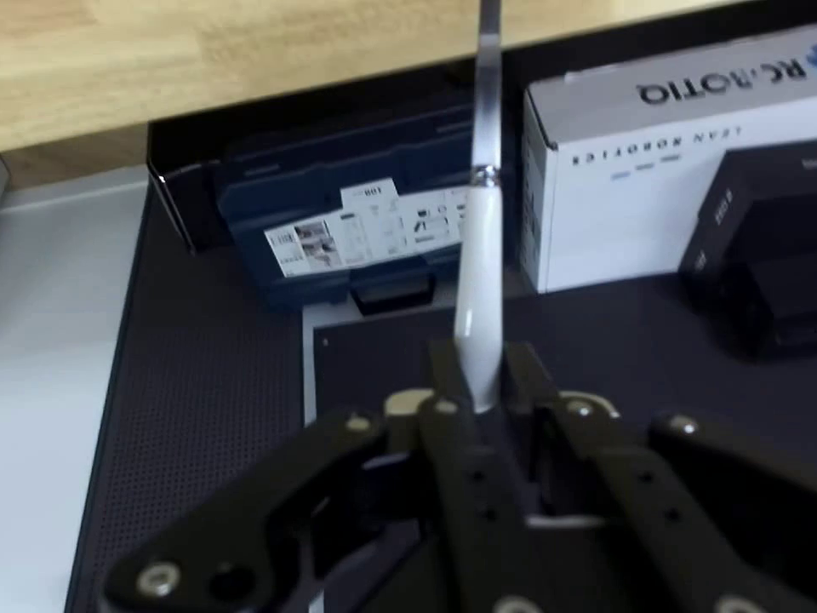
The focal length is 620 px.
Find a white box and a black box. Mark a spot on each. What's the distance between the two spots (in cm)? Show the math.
White box: at (635, 124), depth ≈ 65.4 cm
Black box: at (794, 265), depth ≈ 69.7 cm
Gap across the image ≈ 24.3 cm
Depth gap = 69.7 − 65.4 = 4.3 cm
Distance = √(gap across the image² + depth gap²) = √(24.3² + 4.3²) = 24.7 cm
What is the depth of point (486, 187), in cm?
16.0
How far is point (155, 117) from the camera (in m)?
0.428
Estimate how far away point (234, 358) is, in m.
0.965
